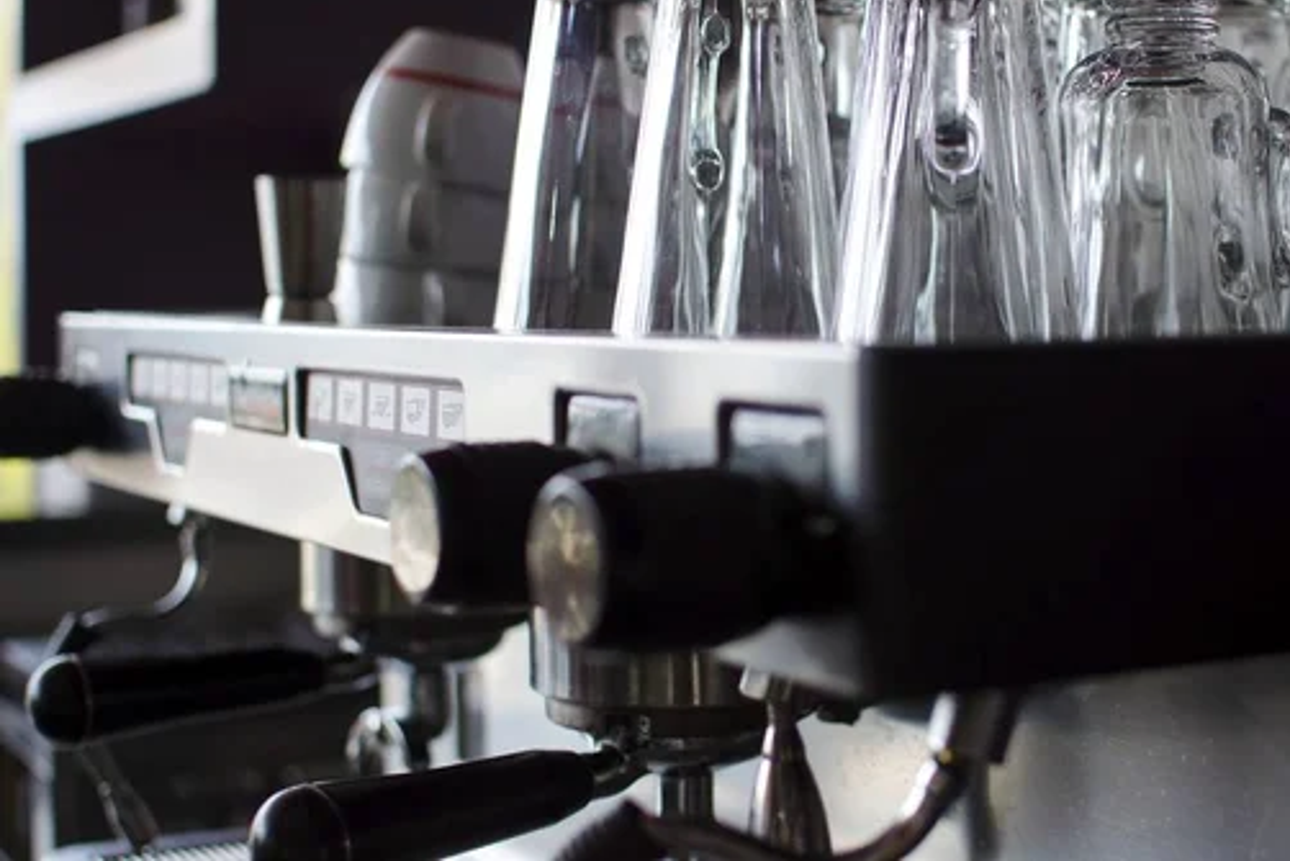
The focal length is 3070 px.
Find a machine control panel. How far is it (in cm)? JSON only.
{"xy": [379, 425], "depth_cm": 110.7}
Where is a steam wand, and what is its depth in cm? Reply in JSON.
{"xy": [106, 620], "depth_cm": 145.6}
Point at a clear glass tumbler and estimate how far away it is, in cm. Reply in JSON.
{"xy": [954, 114], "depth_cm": 99.6}
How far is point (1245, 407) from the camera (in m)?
0.852
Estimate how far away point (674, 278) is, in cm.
104.8
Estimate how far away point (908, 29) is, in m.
1.004
